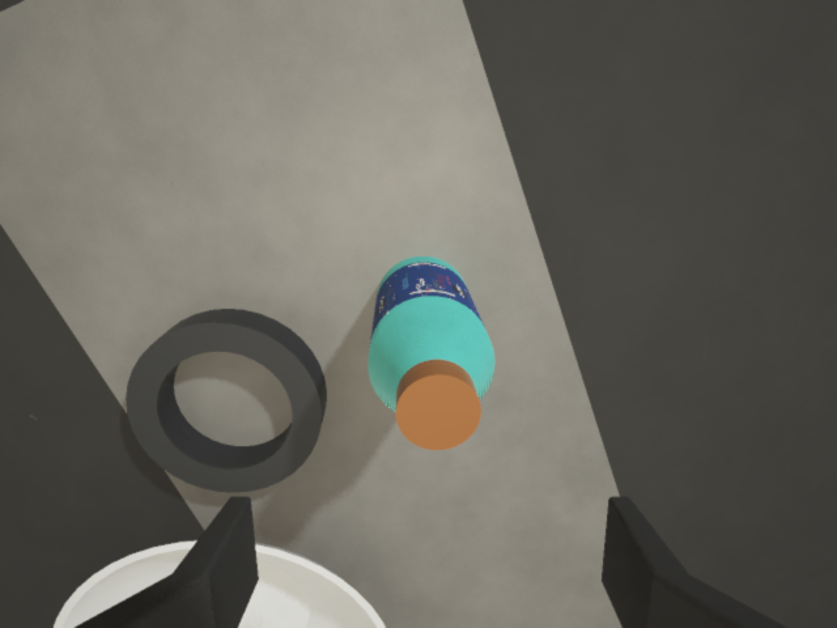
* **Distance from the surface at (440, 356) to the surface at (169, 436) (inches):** 7.7
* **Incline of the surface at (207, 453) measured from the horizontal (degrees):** 90
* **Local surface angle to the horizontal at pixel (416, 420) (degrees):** 0
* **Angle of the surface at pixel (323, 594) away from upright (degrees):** 53
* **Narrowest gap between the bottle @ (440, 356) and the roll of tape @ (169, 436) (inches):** 1.8
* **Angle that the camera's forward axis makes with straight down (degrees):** 19
